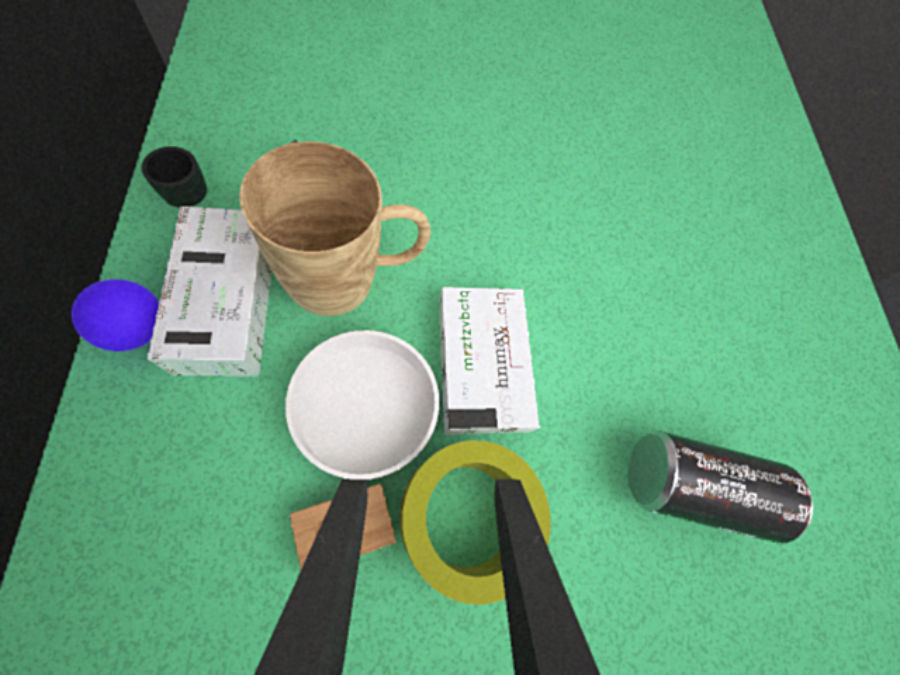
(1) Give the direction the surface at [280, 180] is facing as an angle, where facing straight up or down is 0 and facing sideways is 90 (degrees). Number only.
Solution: 89
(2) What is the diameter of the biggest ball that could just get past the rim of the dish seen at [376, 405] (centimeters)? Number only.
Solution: 11
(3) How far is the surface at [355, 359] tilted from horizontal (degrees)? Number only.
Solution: 0
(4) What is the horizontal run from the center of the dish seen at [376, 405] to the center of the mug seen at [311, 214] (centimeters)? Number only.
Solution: 13
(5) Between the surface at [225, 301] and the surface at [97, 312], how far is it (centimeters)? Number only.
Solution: 8
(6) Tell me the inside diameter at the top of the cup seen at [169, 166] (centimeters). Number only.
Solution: 4
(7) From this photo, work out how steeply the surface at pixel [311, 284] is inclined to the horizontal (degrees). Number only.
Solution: 88
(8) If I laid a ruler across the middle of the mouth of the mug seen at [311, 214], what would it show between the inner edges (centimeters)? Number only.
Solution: 9
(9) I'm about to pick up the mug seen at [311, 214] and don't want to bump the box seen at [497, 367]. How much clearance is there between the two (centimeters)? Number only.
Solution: 4
